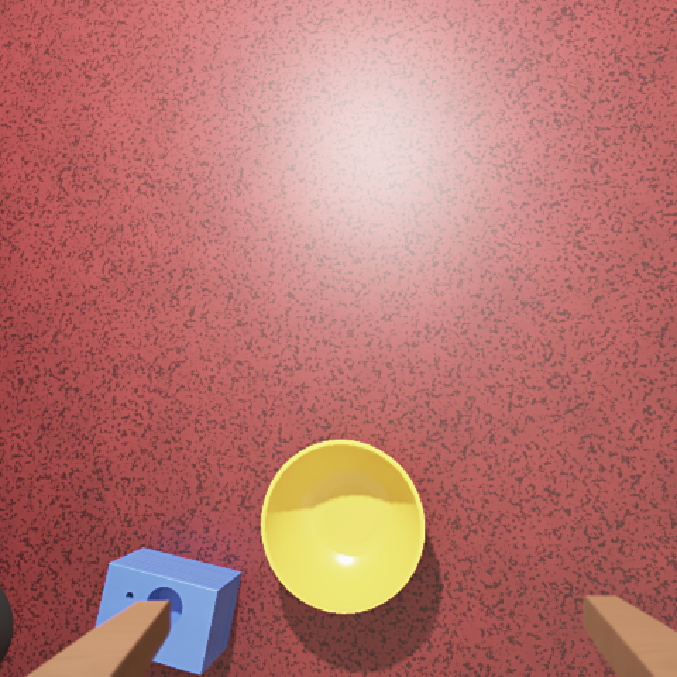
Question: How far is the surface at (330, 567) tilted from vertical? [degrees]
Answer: 44

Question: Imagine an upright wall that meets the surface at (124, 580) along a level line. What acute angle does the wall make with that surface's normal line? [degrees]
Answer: 0

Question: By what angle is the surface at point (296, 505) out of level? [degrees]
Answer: 48

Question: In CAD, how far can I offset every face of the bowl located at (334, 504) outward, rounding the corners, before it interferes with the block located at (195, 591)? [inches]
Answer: 1.8

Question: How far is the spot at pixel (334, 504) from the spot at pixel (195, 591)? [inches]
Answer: 4.8

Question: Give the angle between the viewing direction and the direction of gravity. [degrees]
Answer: 14

